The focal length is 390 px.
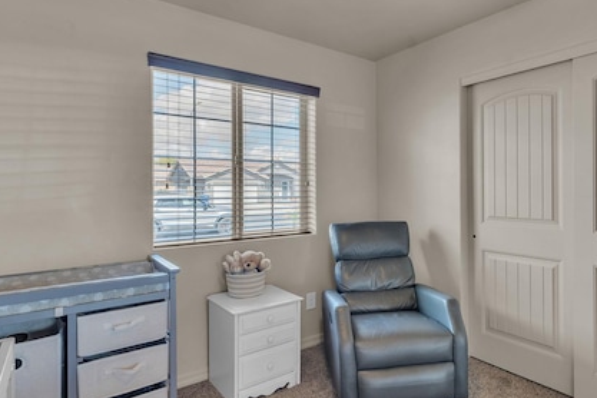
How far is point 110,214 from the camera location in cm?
243

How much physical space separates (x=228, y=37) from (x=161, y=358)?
202 centimetres

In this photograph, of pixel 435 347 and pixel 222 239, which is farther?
pixel 222 239

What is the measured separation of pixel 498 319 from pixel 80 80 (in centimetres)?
299

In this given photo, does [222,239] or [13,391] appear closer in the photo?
[13,391]

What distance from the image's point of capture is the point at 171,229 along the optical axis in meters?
2.65

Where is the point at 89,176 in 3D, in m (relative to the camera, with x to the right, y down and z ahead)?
(-1.14, -0.13, 2.36)

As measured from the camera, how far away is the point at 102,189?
7.87 ft

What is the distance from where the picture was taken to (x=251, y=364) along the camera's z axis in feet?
7.85

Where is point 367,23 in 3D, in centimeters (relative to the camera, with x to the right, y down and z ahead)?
(49, -124, 267)

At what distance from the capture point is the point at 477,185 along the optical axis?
106 inches

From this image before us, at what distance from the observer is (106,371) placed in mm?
1959

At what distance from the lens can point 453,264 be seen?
2801 millimetres

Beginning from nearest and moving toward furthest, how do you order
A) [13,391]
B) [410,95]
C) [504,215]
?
[13,391], [504,215], [410,95]

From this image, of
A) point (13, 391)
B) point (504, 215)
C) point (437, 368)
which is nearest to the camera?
point (13, 391)

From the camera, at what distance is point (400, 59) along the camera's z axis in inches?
126

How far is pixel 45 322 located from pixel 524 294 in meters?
2.65

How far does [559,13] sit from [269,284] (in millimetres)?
2591

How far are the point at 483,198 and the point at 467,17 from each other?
1257mm

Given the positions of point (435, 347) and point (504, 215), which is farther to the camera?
point (504, 215)

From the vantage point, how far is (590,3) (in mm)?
1922

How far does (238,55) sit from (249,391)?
2.18m

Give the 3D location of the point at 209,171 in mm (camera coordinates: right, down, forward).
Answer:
(-584, -196, 2765)
